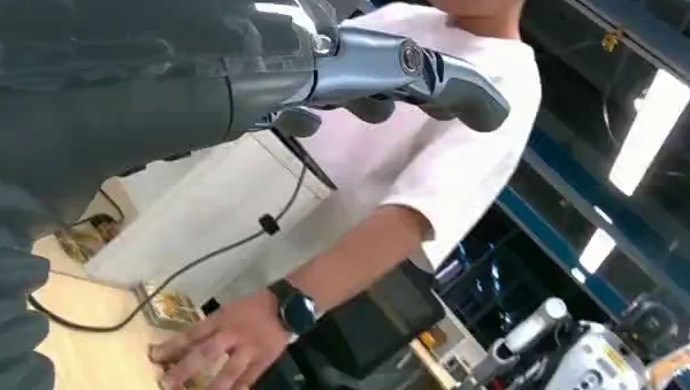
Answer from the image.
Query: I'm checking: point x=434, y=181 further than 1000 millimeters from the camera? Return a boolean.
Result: false
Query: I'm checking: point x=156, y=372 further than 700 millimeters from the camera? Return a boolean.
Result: false
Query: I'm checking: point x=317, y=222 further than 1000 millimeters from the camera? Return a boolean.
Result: false
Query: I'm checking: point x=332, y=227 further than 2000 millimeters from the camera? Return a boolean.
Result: false
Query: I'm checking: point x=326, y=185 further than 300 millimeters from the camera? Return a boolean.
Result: true
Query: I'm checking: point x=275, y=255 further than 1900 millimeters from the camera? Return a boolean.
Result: false
